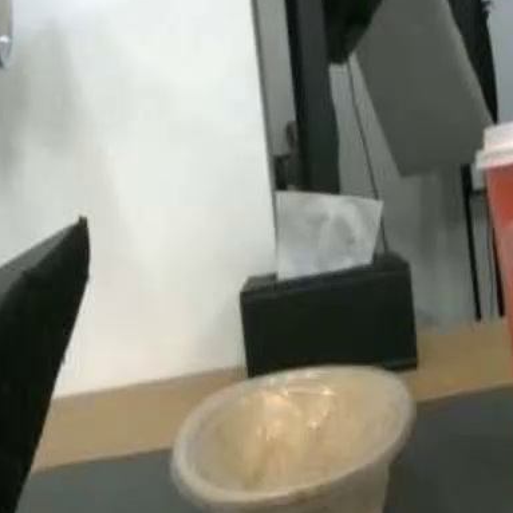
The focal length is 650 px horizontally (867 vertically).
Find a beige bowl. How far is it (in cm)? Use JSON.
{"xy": [285, 456], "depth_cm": 47.2}
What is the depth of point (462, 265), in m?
3.06
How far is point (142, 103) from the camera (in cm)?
90.1
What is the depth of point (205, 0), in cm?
89.1
